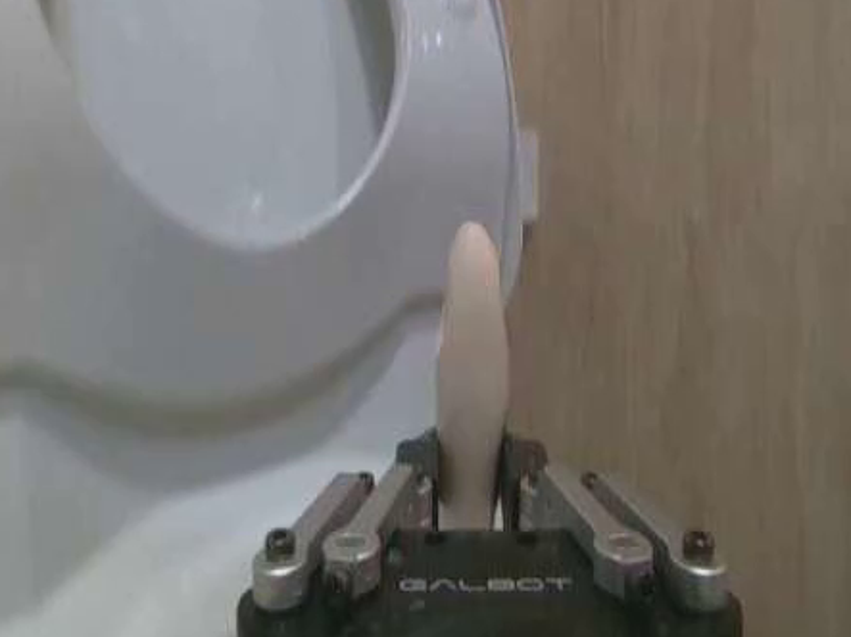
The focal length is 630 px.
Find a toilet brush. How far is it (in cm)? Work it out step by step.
Location: (471, 373)
Opposite edges: (437, 377), (508, 377)
Size in pixels = 508 - 437 = 71 px
Physical size: about 2.0 cm
Depth = focal length * physical size / size in pixels = 630 * 2.0 / 71 = 17.7 cm
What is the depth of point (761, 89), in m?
0.610
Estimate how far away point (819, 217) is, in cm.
57.9
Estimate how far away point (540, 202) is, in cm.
82.6
